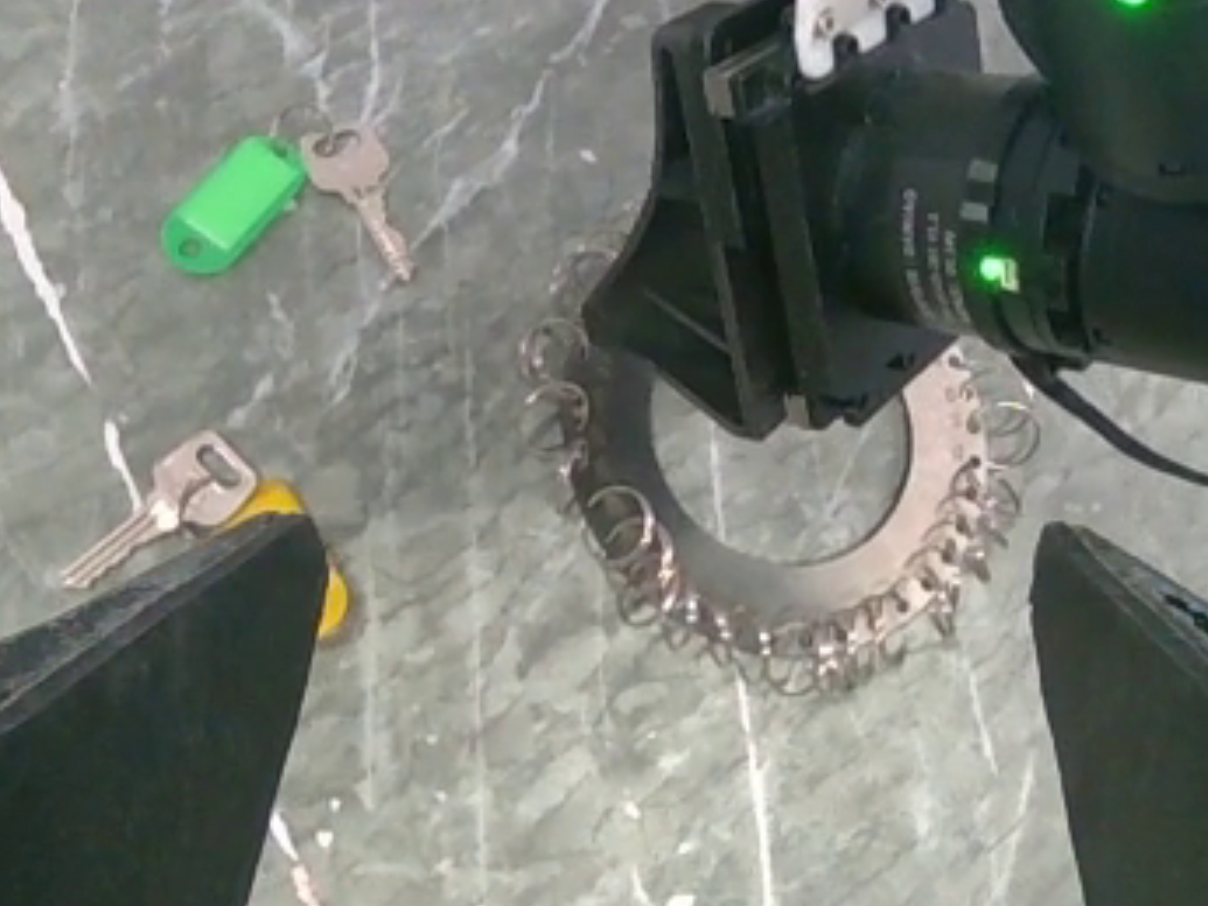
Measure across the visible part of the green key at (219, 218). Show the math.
Real span ~ 4.8 cm
Edges: (175, 263), (292, 146)
Span in the image = sqrt((292 - 175)**2 + (263 - 146)**2) = 165 px
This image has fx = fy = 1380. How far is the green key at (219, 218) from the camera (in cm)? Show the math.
Depth = focal length * real span / span in the image = 1380 * 4.8 / 165 = 40.1 cm
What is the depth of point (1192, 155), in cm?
21.5
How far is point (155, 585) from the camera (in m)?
0.12
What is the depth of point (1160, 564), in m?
0.46
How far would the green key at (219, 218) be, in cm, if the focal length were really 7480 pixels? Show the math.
Depth = focal length * real span / span in the image = 7480 * 4.8 / 165 = 217.6 cm
